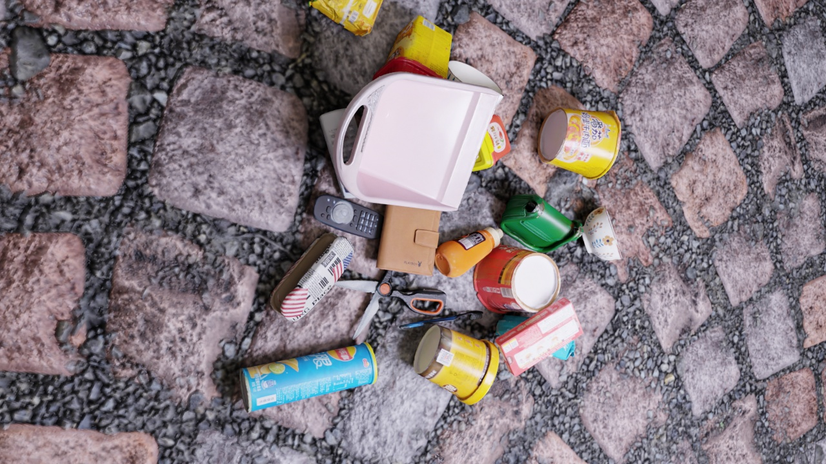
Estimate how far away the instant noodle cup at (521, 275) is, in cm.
110.7
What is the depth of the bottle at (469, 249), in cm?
109.3
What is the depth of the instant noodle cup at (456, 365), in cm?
105.0
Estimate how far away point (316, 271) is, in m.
0.92
